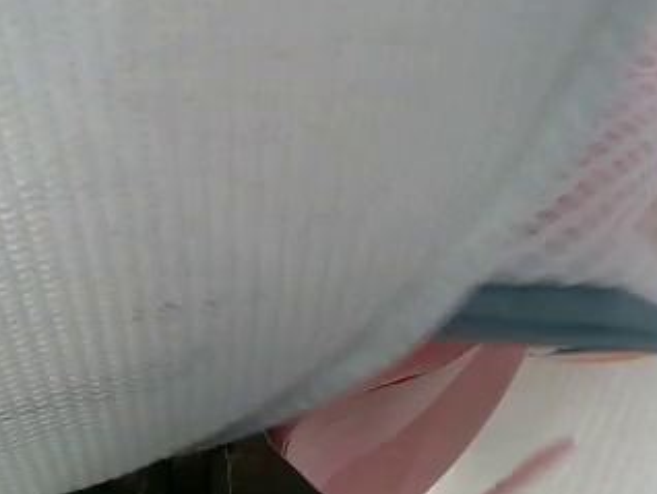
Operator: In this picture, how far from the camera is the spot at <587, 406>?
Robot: 282 millimetres
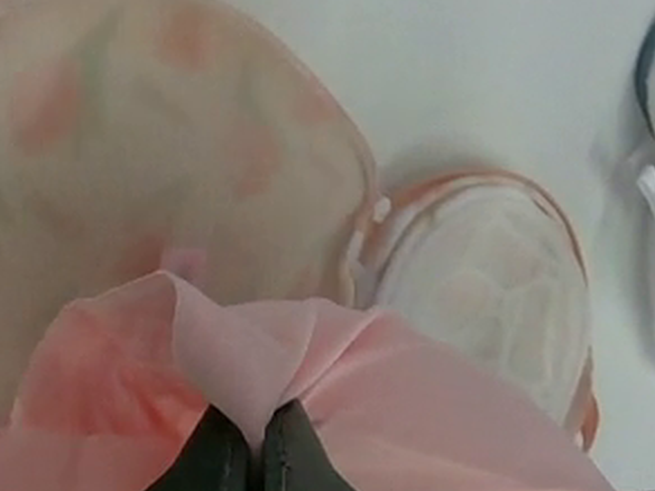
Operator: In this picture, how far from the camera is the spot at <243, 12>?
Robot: 305 millimetres
